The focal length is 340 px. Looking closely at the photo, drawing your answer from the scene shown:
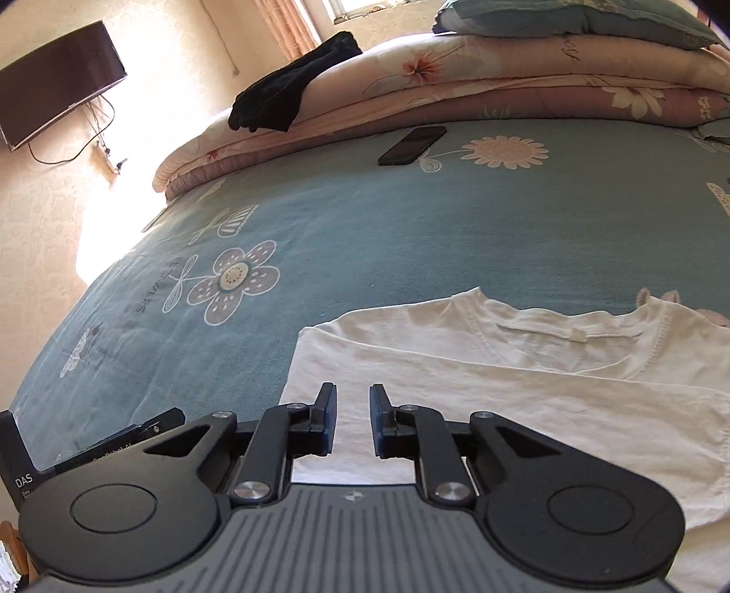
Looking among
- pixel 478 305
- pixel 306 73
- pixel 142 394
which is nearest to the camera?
pixel 478 305

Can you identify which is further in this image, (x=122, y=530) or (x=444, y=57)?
(x=444, y=57)

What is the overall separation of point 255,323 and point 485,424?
1.122 ft

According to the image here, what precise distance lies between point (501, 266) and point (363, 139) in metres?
0.554

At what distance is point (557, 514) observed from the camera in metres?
0.044

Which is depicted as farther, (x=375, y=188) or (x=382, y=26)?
(x=382, y=26)

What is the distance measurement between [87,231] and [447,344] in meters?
1.668

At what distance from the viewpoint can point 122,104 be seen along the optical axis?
47.42 inches

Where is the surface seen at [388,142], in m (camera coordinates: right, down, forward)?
(0.072, -0.364, 0.655)

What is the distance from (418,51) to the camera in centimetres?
54.6

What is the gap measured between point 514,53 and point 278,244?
59.3 cm

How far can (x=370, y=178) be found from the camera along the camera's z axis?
21.49 inches

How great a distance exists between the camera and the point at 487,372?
0.246 m

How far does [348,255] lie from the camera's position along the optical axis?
1.343 ft

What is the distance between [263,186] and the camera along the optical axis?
0.706 meters

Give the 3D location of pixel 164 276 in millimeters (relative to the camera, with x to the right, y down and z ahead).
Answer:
(-362, -72, 577)

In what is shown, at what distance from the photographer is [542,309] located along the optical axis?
25.9cm

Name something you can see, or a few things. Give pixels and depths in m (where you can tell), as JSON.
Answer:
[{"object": "dark phone", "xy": [413, 145], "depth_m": 0.584}, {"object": "blue flowered bedsheet", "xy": [365, 228], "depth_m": 0.437}, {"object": "TV", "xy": [59, 78]}, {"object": "white T-shirt", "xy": [502, 392], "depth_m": 0.231}]
